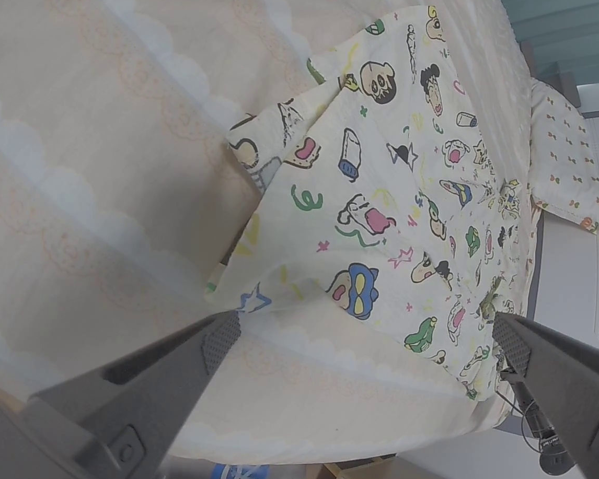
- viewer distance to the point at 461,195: 10.3 inches.
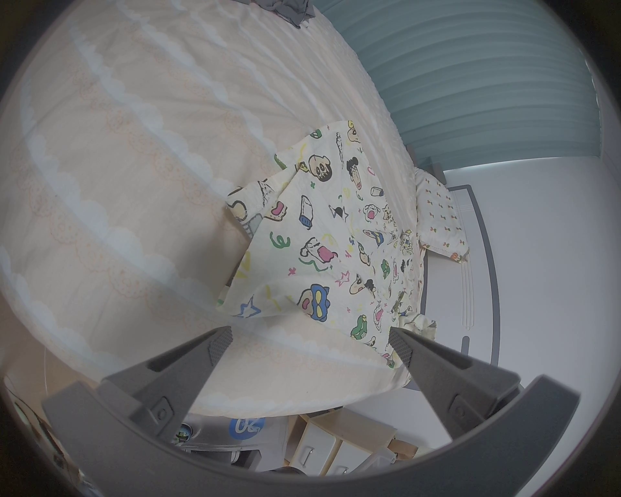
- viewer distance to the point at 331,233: 7.6 inches.
